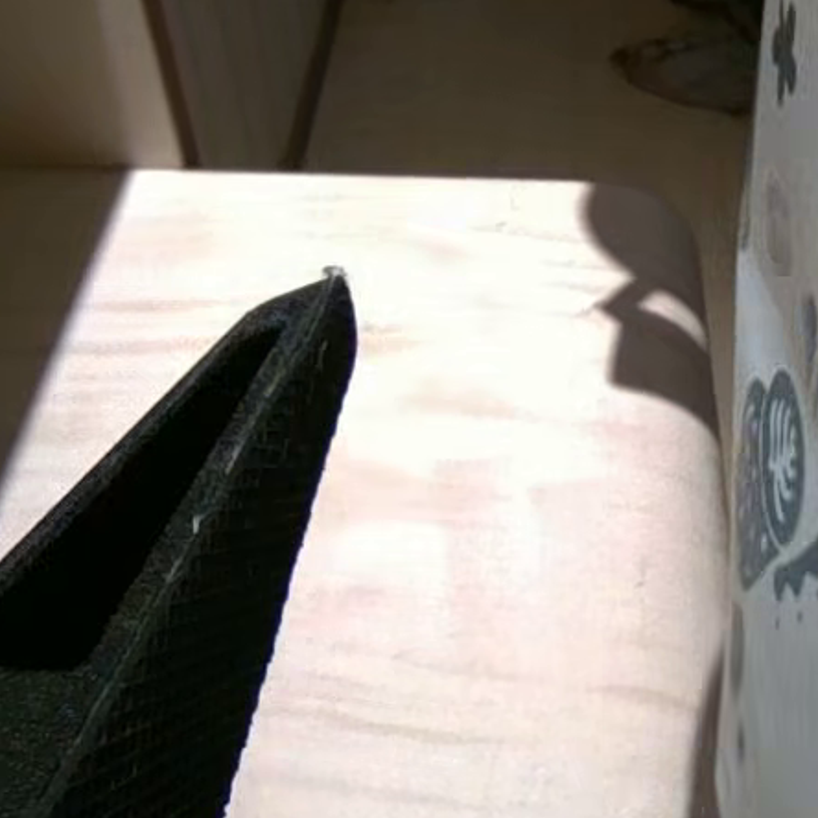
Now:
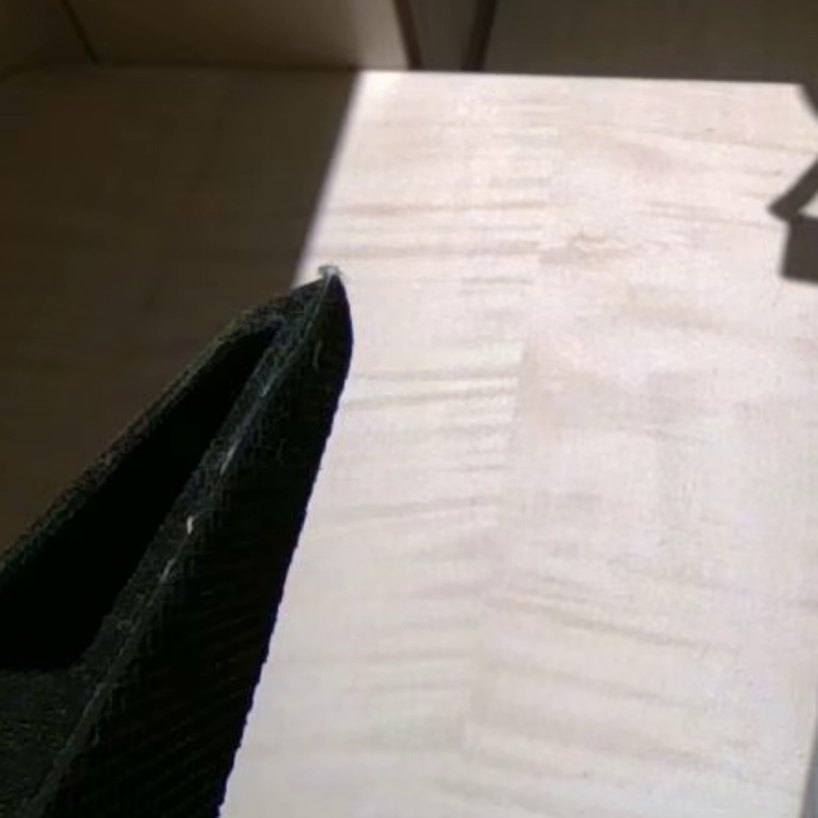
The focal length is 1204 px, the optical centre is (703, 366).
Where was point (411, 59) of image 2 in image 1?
[187, 159]
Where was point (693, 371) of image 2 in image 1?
[486, 457]
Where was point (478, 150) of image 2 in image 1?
[256, 245]
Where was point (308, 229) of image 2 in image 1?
[63, 326]
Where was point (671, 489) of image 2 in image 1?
[462, 578]
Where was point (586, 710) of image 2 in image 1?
out of view
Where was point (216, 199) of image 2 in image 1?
out of view
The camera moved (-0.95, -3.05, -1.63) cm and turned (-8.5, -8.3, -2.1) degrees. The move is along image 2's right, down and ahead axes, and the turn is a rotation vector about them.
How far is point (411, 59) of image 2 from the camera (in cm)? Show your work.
Match in image 1: (187, 159)
Lens distortion: small
Without the rotation = (187, 159) rotated by (8.5, 8.3, 2.1) degrees = (379, -32)
Disparity in y = -32 - 59 = -91 px
Pixels from centre = -32 - 366 = -398 px
Depth = (focal length * move down - pixels from centre * move ahead) / disparity = (1204 * (-3.05) - (-398) * (-1.63)) / (-91) = (-3672.2 - 648.74) / (-91) = -4320.94 / (-91) = 47.5 cm
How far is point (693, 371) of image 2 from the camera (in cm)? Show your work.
Match in image 1: (486, 457)
Lens distortion: small
Without the rotation = (486, 457) rotated by (8.5, 8.3, 2.1) degrees = (663, 273)
Disparity in y = 273 - 371 = -98 px
Pixels from centre = 273 - 366 = -93 px
Depth = (focal length * move down - pixels from centre * move ahead) / disparity = (1204 * (-3.05) - (-93) * (-1.63)) / (-98) = (-3672.2 - 151.59) / (-98) = -3823.79 / (-98) = 39.0 cm
